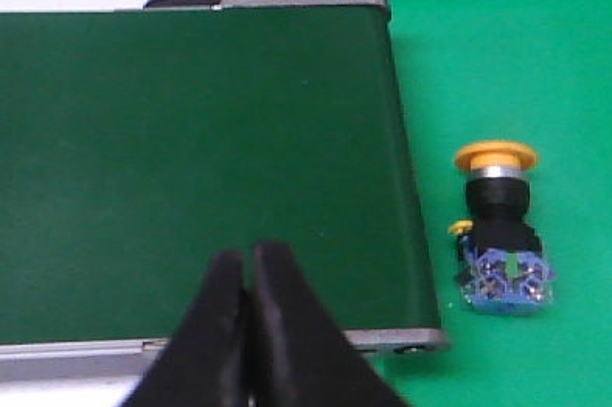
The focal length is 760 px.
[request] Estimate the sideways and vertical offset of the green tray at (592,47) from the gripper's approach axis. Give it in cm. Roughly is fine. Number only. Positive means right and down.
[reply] [+19, +5]
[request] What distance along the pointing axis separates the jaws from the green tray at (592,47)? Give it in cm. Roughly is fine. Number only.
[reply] 31
